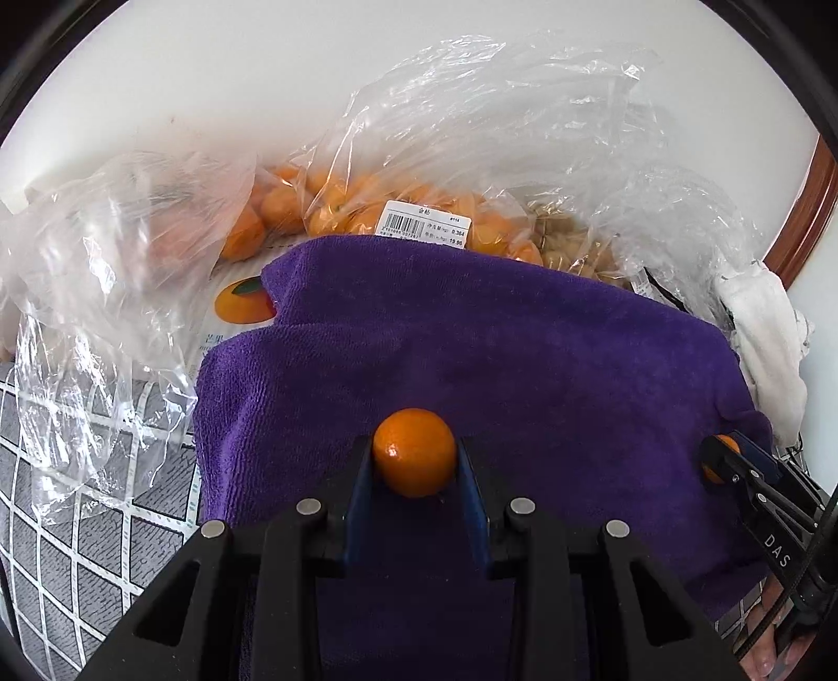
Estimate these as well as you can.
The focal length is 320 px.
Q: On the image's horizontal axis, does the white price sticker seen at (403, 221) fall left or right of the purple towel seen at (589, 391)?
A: Left.
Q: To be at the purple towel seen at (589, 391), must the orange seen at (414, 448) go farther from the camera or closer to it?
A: Farther.
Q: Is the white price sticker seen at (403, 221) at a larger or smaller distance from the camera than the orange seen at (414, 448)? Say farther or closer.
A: Farther.
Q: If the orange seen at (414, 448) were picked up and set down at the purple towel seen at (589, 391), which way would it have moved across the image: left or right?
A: Right.
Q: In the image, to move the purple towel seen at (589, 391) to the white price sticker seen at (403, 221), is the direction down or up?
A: Up.
